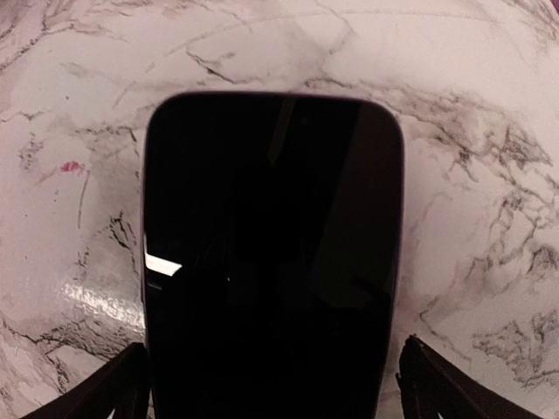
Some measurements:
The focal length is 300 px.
Check whether the distance from the camera to the surface at (x=136, y=51) is below 40 mm. Return JSON.
Answer:
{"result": false}
need distance the surface at (x=496, y=149) to the surface at (x=123, y=205)
Use mm. Return JSON.
Answer:
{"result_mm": 157}
What's the camera depth reading for the surface at (x=15, y=202), in mm? Return JSON.
Answer:
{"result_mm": 98}
From the viewpoint of this shot, is the surface at (x=496, y=149) under 300 mm away? Return JSON.
Answer:
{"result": true}
Depth of the surface at (x=71, y=353) from the viewer, in mm? Return JSON.
Answer:
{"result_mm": 94}
